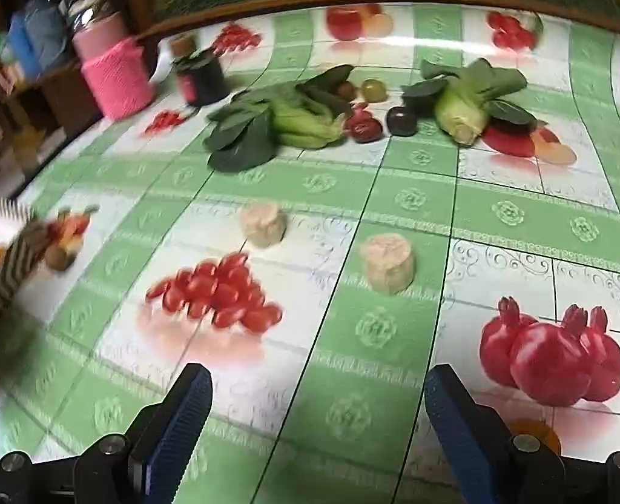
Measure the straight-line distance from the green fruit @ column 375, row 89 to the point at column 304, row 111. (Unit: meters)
0.088 m
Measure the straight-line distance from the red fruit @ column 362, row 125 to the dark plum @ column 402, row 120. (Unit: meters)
0.033 m
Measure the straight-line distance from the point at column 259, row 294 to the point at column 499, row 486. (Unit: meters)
0.169 m
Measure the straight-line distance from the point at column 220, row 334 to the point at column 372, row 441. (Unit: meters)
0.099 m
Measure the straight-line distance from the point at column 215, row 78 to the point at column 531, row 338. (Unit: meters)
0.406 m
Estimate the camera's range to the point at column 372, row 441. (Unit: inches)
5.8 in
